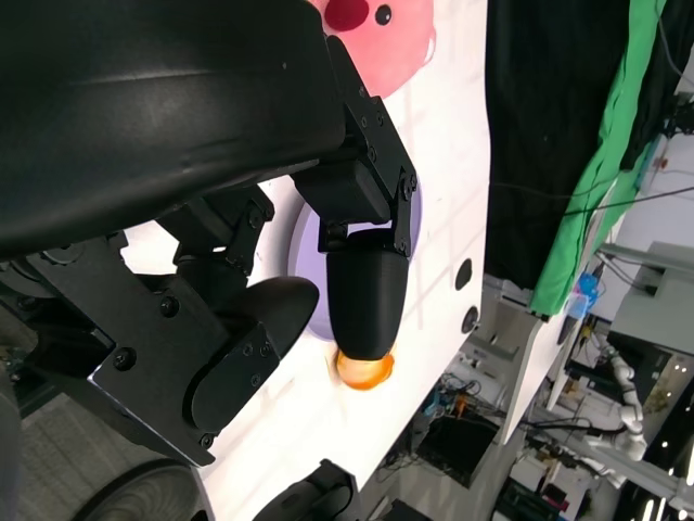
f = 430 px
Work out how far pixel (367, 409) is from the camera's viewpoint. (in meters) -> 0.610
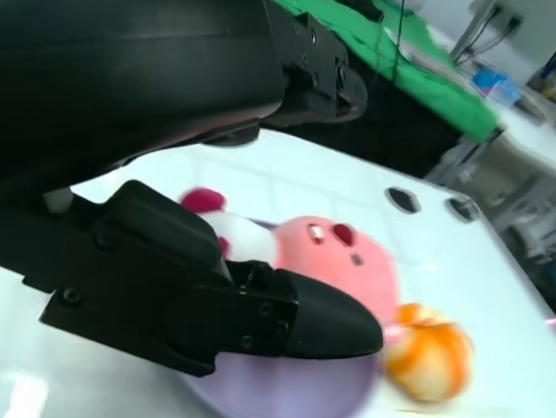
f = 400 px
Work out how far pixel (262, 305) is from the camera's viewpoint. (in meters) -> 0.109
